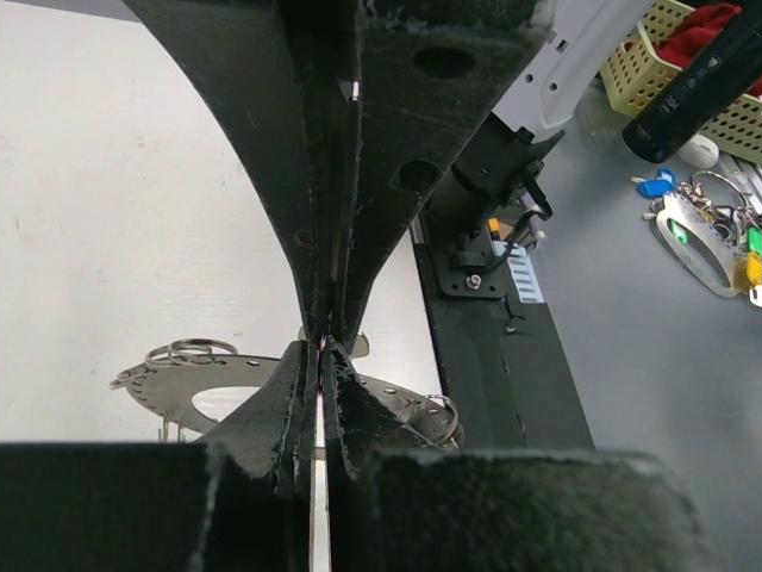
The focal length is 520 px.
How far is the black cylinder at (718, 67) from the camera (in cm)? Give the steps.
Real span: about 6.5 cm
Edge pixels: (703, 50), (741, 93)
Span in the image = sqrt((741 - 703)^2 + (93 - 50)^2) = 57 px
Depth = focal length * real span / span in the image = 520 * 6.5 / 57 = 59.3 cm
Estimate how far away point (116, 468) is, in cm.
3.3
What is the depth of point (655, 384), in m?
0.489
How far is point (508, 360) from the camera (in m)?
0.459
